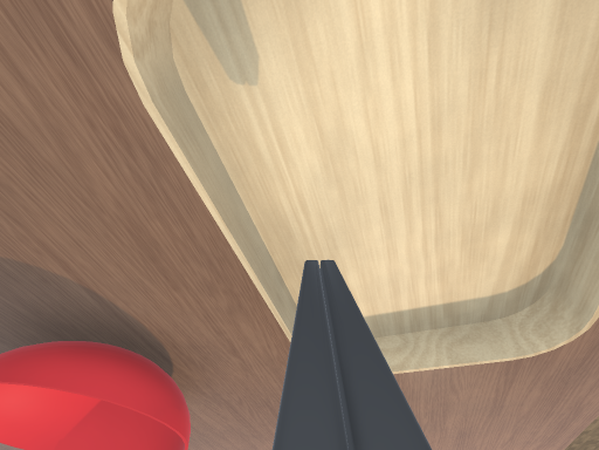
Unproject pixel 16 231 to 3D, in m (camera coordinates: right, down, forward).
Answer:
(-0.186, 0.004, 0.166)

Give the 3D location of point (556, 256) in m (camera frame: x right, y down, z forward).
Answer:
(0.163, 0.020, 0.160)

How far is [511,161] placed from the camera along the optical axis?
12.6 cm

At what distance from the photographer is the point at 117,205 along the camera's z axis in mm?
152

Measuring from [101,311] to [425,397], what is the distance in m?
0.345

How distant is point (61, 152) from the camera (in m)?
0.134

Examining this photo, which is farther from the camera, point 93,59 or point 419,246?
point 419,246

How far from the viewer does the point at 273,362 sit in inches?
10.01

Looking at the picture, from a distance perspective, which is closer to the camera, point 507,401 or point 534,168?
point 534,168

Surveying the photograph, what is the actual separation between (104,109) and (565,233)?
261 millimetres

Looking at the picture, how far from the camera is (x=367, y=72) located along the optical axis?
0.106 m

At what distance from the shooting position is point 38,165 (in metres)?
0.139

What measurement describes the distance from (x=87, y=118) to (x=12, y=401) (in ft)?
1.037

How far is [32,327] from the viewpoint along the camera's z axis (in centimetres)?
23.1

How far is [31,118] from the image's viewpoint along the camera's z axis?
124mm

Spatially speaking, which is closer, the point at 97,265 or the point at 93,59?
the point at 93,59

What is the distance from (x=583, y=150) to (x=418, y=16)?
105 mm

